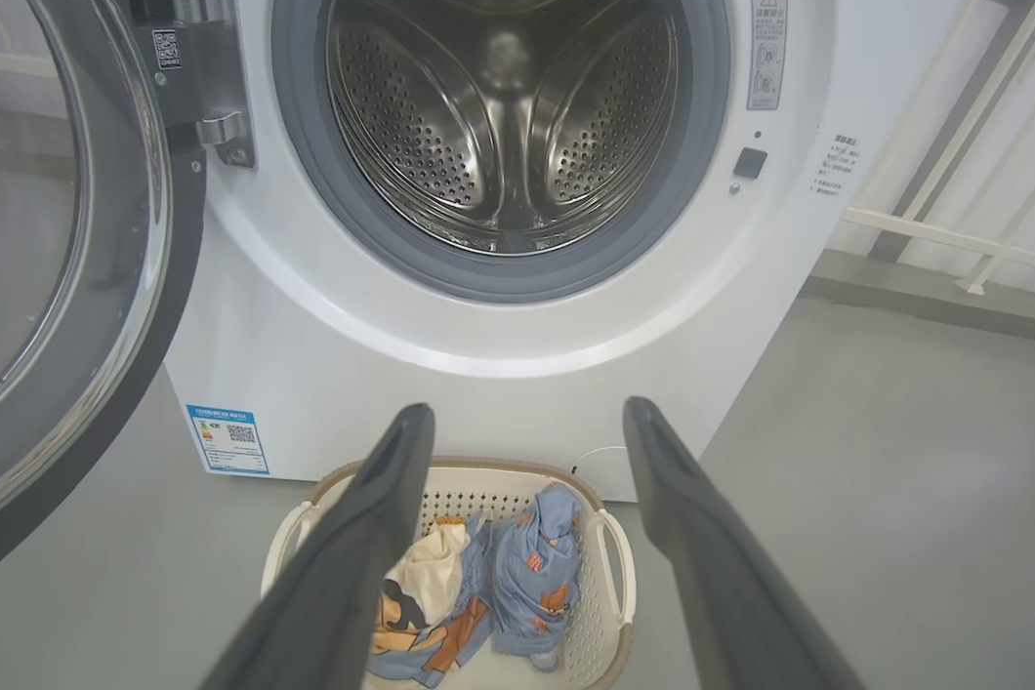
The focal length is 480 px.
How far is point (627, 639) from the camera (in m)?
0.372
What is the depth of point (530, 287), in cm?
44.0
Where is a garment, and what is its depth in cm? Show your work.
Position in the image: (535, 595)
Opposite edges: (534, 654), (538, 493)
Span in pixels = sqrt((538 - 534)^2 + (654 - 493)^2) = 161 px
Actual span: about 14.4 cm
Distance = focal length * actual span / span in pixels = 480 * 14.4 / 161 = 42.9 cm
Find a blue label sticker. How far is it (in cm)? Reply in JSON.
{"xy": [227, 432], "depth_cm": 49.8}
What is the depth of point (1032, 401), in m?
1.061
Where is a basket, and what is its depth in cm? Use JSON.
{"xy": [487, 486], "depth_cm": 50.2}
